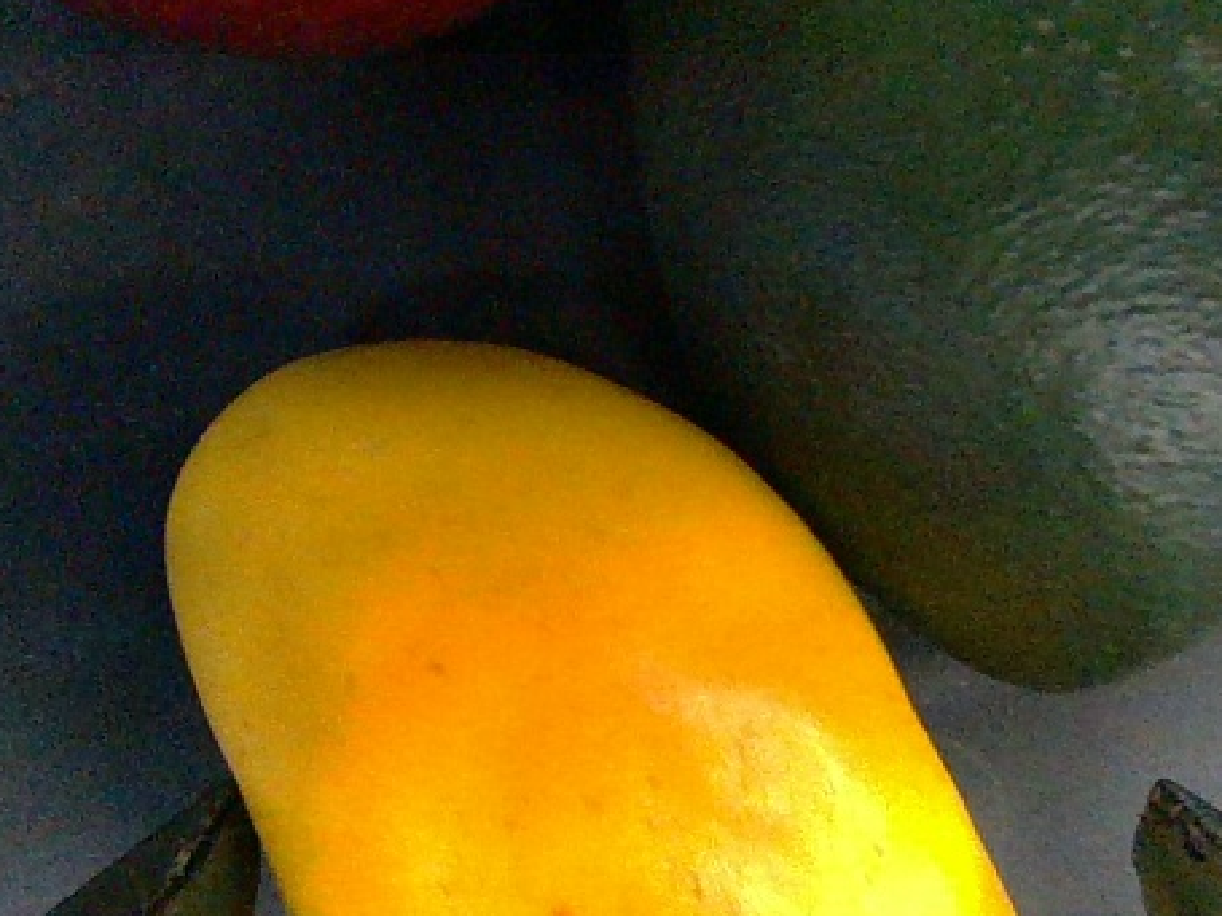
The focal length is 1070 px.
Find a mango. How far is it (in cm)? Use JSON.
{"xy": [613, 909], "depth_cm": 7.5}
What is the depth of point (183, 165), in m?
0.13
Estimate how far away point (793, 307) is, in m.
0.09
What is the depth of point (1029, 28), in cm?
7.9
